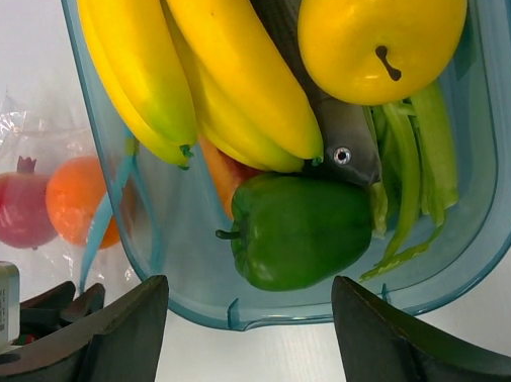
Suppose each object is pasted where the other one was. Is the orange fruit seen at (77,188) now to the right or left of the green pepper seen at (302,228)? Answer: Right
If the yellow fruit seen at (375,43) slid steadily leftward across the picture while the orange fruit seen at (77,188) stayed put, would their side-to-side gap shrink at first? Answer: Yes
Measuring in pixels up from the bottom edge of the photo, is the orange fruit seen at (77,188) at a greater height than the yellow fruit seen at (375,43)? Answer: No
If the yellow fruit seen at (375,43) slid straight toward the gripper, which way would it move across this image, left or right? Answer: Left
